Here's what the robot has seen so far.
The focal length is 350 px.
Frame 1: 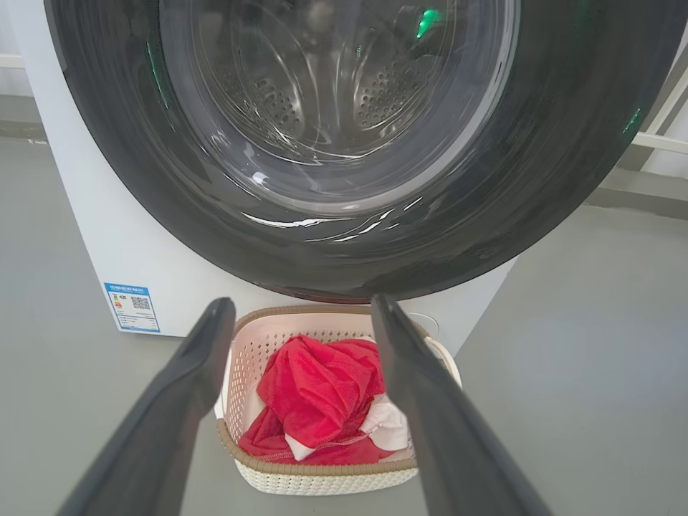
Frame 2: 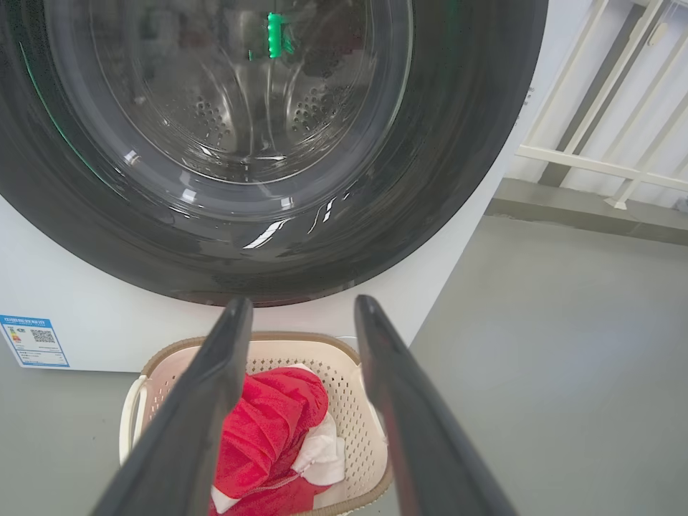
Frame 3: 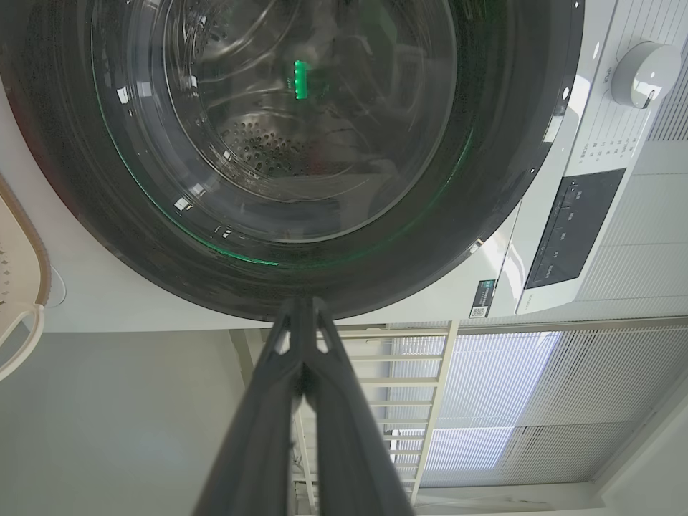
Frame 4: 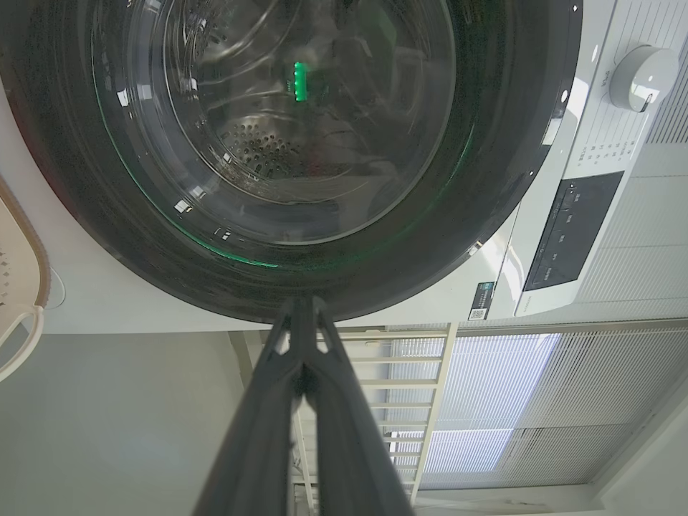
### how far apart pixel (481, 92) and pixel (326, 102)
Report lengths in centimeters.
15.9

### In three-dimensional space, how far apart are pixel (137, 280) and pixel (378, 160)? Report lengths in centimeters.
33.8

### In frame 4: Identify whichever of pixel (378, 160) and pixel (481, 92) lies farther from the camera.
pixel (378, 160)

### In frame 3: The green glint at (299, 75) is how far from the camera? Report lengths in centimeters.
37.8

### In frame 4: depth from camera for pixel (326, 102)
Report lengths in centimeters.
39.3

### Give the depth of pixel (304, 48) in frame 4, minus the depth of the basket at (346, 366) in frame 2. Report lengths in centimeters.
-14.8

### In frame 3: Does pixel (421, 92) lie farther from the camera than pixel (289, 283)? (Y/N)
N

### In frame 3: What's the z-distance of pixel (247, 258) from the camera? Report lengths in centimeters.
43.3

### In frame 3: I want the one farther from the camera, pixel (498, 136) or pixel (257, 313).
pixel (257, 313)

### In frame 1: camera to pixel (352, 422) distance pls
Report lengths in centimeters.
45.1

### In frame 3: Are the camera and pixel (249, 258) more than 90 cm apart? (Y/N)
N

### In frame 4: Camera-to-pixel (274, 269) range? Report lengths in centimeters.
43.4

